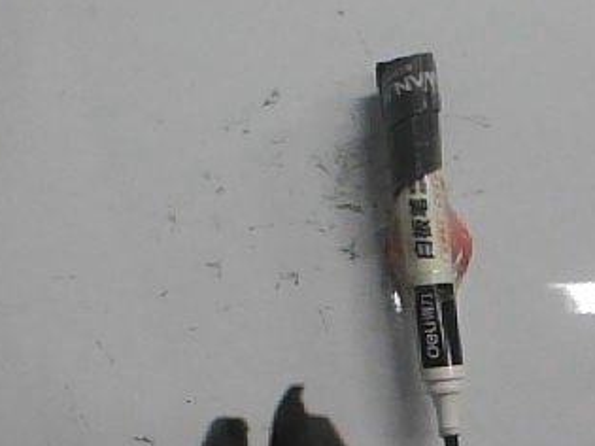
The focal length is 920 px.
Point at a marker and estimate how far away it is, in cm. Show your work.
Location: (431, 239)
Opposite edges: (391, 61), (460, 391)
Span in pixels = sqrt((460 - 391)^2 + (391 - 61)^2) = 337 px
True span: about 11.7 cm
Distance from the camera = focal length * true span / span in pixels = 920 * 11.7 / 337 = 31.9 cm
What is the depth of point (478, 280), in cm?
35.0
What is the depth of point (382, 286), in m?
0.352
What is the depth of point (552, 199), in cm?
35.1
